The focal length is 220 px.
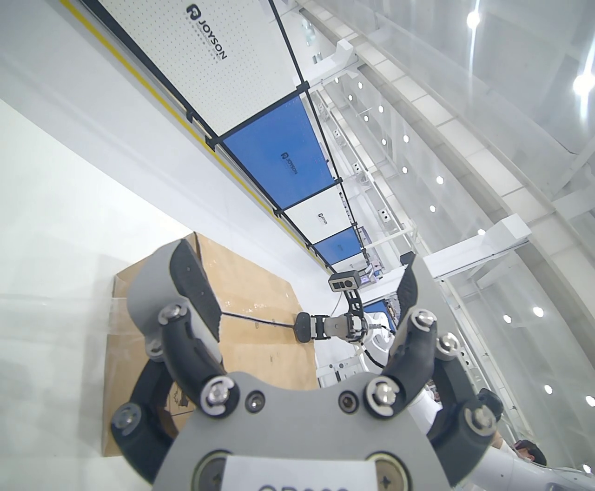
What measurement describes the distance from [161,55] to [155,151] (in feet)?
2.799

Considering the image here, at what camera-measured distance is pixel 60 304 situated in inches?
9.83

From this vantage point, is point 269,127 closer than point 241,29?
No

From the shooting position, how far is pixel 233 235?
203.8 cm

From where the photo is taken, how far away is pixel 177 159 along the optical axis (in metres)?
1.675

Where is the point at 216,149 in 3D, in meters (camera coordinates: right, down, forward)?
(-0.959, -1.079, 2.438)

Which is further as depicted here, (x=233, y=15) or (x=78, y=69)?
(x=233, y=15)

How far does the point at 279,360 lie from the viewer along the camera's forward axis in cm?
35.4

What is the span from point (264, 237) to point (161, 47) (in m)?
1.931

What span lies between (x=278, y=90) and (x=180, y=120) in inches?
37.30

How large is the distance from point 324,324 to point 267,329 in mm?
141

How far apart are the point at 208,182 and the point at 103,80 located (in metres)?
0.931

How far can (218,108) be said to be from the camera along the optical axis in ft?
6.738

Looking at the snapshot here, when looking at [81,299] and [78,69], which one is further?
[78,69]

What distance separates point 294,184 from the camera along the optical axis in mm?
3171

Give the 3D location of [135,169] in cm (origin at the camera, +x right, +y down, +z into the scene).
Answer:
(-96.0, -43.8, 122.5)

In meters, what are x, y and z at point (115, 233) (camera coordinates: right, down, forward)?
(-0.310, -0.020, 0.355)

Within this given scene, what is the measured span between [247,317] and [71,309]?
0.720 feet

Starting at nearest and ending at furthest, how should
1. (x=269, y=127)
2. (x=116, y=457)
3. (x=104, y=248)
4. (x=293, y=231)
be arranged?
(x=116, y=457) < (x=104, y=248) < (x=269, y=127) < (x=293, y=231)

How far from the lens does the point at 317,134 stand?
8.784 feet

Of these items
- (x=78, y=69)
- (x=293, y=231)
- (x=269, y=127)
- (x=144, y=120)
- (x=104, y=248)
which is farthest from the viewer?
(x=293, y=231)

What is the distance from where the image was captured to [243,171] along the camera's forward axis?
2754 millimetres

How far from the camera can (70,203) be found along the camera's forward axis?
304 mm
